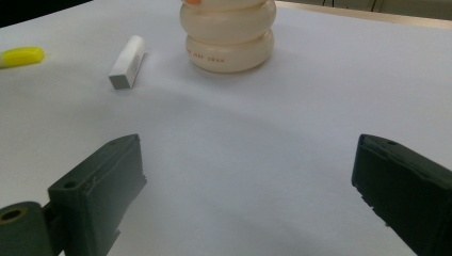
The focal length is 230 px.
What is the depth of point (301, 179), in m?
0.152
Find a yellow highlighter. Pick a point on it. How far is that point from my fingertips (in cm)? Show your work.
Where the fingertips would meet: pixel (243, 141), depth ≈ 11.2 cm
Yellow highlighter: pixel (20, 56), depth ≈ 30.1 cm
Forward = object depth − fingertip depth = 30.1 − 11.2 = 18.9 cm
Right of the fingertips ≈ -27.7 cm
Down from the fingertips ≈ -10.0 cm
Total distance = √(forward² + right² + down²) = √(18.9² + (-27.7)² + (-10.0)²) = 35.0 cm
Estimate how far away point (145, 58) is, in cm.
29.7
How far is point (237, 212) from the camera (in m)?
0.139
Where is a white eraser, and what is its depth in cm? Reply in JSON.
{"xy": [125, 70], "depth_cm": 23.8}
